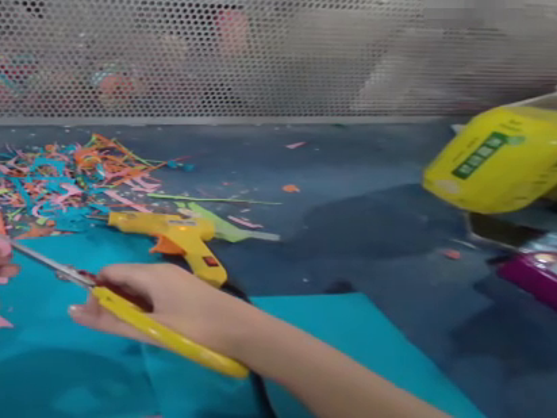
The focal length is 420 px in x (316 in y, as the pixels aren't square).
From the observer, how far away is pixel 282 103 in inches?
34.49

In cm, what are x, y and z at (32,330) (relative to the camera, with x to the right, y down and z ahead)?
(-16.0, 11.9, 27.2)

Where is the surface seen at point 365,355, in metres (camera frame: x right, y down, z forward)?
(0.053, 0.138, 0.382)

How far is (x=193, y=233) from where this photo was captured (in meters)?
0.424

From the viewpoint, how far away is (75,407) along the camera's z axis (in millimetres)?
242

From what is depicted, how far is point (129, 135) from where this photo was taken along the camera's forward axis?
62.5cm

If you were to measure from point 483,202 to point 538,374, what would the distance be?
307 millimetres

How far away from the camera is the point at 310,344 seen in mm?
273

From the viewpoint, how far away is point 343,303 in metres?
0.435

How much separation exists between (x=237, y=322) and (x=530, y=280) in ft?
1.251

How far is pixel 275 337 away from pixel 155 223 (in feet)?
0.635

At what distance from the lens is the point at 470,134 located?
26.23 inches

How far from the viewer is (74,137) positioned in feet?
1.845

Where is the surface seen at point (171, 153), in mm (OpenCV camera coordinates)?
(-133, -102, 602)

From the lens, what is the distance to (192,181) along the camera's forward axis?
1.797ft
